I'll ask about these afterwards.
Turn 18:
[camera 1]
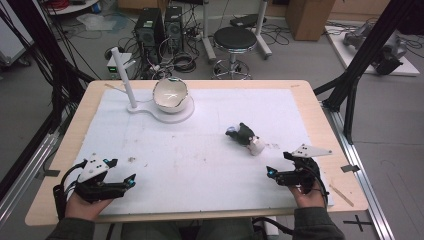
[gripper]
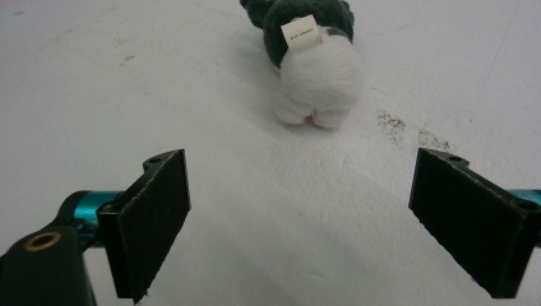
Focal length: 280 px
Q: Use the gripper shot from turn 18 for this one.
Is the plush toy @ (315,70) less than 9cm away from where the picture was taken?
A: No.
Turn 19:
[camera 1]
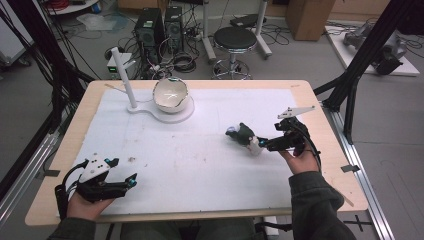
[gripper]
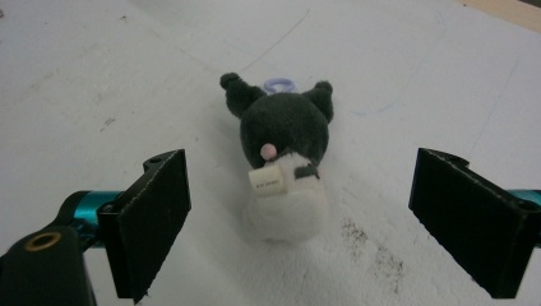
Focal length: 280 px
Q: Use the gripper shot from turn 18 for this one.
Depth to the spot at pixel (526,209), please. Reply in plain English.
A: It's about 6.1cm away.
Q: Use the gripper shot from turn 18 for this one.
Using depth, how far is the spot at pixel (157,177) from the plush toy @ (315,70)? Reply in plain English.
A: Best guess: 9.9cm.
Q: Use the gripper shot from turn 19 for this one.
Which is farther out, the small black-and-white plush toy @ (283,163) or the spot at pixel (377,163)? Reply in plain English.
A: That's the spot at pixel (377,163).
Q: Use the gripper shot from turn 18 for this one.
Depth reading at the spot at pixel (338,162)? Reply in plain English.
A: The camera is 16.8cm from the spot at pixel (338,162).
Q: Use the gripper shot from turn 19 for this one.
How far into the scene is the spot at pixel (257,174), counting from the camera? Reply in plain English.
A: The camera is 15.0cm from the spot at pixel (257,174).
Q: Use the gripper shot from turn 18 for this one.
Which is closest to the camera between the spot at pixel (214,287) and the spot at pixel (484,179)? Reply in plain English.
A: Closer: the spot at pixel (484,179)
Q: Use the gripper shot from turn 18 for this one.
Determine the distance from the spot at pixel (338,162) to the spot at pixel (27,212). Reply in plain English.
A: I get 18.7cm.
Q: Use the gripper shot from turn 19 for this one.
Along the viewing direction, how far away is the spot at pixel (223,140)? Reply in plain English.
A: Approximately 23.2cm.
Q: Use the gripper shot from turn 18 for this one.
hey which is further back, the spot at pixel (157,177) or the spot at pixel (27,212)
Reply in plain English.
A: Probably the spot at pixel (27,212).
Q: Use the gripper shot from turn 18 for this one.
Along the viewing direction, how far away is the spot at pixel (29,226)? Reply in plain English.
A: Roughly 15.7cm from the viewpoint.
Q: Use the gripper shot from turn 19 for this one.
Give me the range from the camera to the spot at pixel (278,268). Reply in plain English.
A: 18.5cm.
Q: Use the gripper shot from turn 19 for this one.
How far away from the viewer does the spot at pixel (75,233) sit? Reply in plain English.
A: It's about 6.1cm away.
